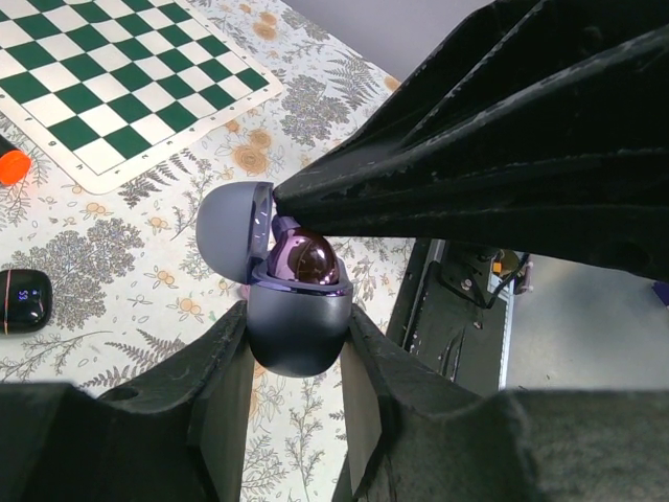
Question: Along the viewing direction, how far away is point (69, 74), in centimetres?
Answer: 48.5 cm.

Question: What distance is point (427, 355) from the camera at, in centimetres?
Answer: 51.4 cm.

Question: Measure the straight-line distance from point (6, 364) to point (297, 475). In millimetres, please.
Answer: 248 mm.

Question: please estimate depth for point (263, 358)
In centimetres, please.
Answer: 11.2 cm.

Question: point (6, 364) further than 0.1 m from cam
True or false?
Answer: True.

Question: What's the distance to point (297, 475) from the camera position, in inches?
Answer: 15.0 in.

